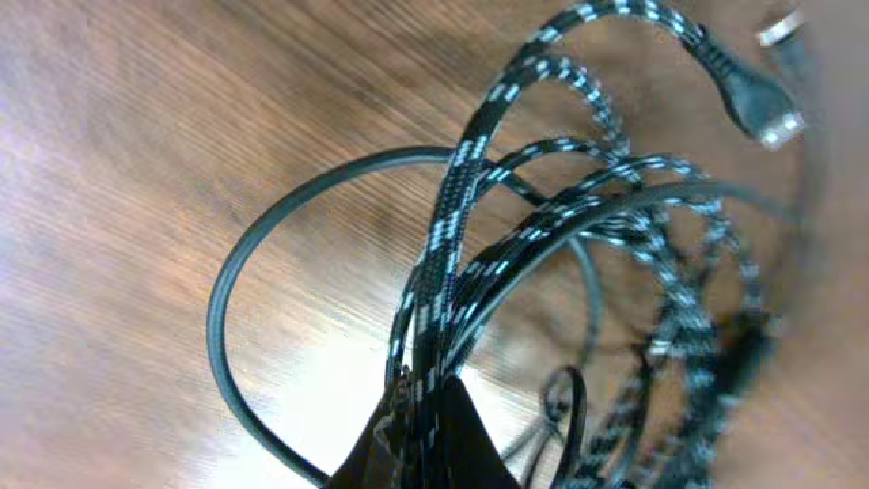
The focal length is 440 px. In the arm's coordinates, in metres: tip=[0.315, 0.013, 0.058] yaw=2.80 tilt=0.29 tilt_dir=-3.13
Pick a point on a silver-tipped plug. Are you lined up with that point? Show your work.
Silver-tipped plug: pixel (761, 109)
Going straight down, the gripper lands at: (377, 267)
Error right in the image ≈ 0.153 m
Error up in the image ≈ 0.056 m
Image right, in the arm's axes = (cos(yaw), sin(yaw)) = (cos(2.80), sin(2.80)) = (-0.942, 0.335)
Image up, in the arm's axes = (-sin(yaw), cos(yaw)) = (-0.335, -0.942)
Move = error right × image right + error up × image up = 0.153 × (-0.942, 0.335) + 0.056 × (-0.335, -0.942) = (-0.163, -0.001) m
New position = tip + move = (0.315, 0.013) + (-0.163, -0.001) = (0.152, 0.012) m
Length of the move = √((-0.163)² + (-0.001)²) = 0.163 m
Lined up (within 0.02 m)? 0.163 ≥ 0.02, so no
